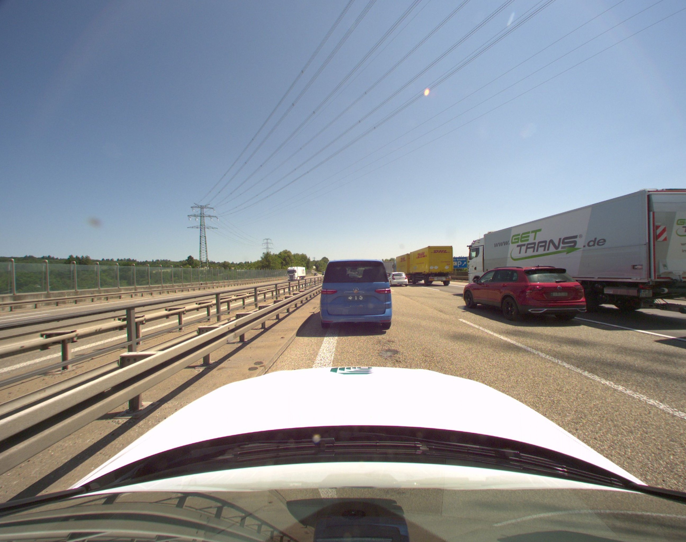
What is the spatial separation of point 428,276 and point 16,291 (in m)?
32.8

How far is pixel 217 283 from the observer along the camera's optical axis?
150 ft

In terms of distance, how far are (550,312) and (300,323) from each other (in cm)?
692

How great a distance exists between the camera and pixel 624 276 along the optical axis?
24.5 ft

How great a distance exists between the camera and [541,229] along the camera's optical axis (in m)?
10.7

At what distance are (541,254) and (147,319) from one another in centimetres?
1347

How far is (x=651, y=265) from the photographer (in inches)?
270

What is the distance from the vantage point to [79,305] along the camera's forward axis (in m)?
20.7

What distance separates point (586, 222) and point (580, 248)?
0.85 metres

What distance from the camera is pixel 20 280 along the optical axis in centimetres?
1858

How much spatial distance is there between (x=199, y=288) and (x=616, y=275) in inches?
1695

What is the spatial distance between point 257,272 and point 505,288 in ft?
212

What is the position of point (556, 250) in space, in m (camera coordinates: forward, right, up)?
(9.89, 8.03, 0.71)

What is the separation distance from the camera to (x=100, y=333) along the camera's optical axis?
16.2 feet

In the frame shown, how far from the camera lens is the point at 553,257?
1005cm

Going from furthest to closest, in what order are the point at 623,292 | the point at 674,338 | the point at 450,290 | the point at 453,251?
the point at 453,251, the point at 450,290, the point at 623,292, the point at 674,338

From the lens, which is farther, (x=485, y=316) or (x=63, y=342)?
(x=485, y=316)

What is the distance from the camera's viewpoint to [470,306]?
10.3m

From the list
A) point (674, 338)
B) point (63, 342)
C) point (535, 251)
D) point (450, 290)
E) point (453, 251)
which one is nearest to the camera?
point (63, 342)

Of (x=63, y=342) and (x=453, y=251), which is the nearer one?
(x=63, y=342)

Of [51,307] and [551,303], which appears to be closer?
[551,303]

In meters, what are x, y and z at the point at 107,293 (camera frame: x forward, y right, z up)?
(24.93, -23.33, -2.26)

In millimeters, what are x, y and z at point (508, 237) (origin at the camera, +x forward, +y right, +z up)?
(12887, 8087, 1602)
